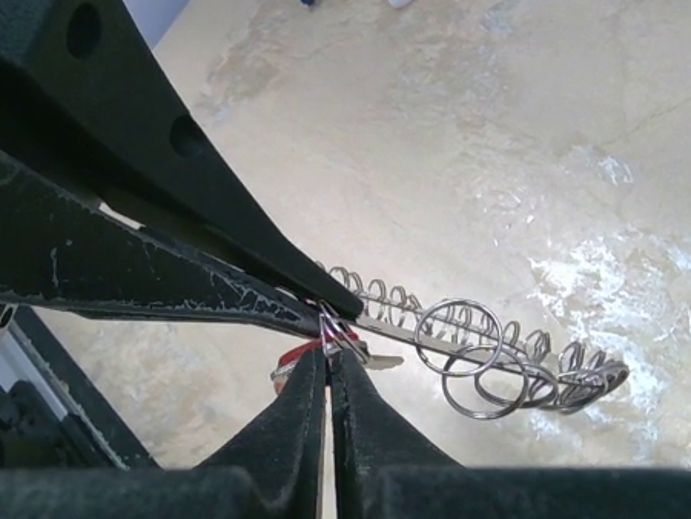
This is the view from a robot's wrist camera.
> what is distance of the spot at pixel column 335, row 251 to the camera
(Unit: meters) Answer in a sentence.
The spot at pixel column 335, row 251 sits 0.449 m from the camera.
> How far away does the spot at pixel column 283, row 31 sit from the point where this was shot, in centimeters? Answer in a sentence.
The z-distance from the camera to the spot at pixel column 283, row 31 is 57.4 cm.
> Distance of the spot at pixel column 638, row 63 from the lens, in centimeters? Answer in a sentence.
The spot at pixel column 638, row 63 is at a depth of 40.3 cm.
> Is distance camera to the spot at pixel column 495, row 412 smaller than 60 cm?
yes
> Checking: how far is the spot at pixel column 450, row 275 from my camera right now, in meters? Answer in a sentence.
In this image, the depth of the spot at pixel column 450, row 275 is roughly 0.400 m.
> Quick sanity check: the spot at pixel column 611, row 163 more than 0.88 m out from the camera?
no
